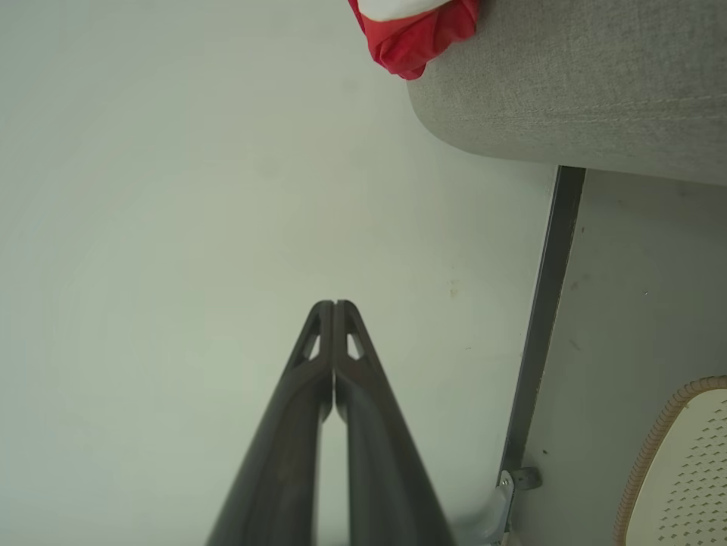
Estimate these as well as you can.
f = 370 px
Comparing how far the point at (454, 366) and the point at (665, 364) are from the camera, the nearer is the point at (665, 364).
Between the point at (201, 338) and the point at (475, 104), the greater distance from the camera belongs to the point at (201, 338).
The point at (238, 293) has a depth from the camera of 24 inches.
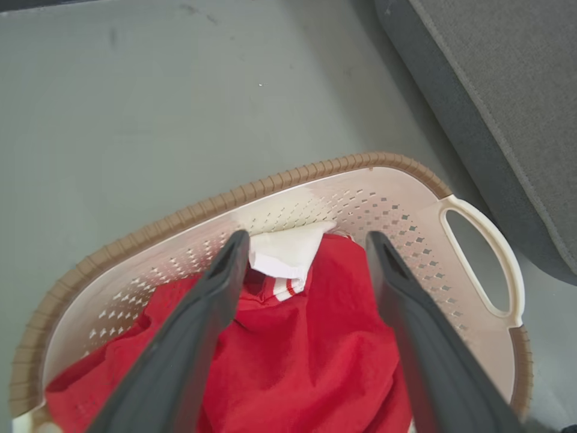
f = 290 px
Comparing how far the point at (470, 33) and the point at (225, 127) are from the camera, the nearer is the point at (470, 33).
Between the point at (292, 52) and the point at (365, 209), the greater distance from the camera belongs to the point at (292, 52).
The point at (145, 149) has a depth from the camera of 15 inches.
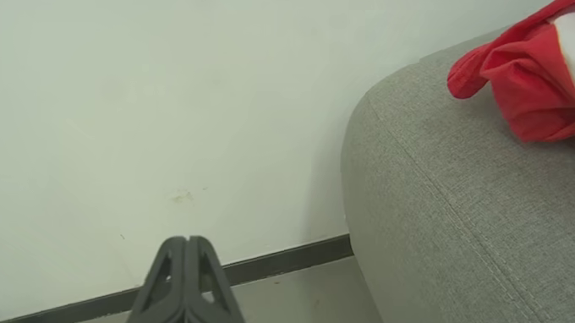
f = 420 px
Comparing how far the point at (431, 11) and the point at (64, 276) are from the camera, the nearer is the point at (431, 11).
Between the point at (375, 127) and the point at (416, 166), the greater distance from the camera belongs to the point at (375, 127).
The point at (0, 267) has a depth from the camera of 27 inches.
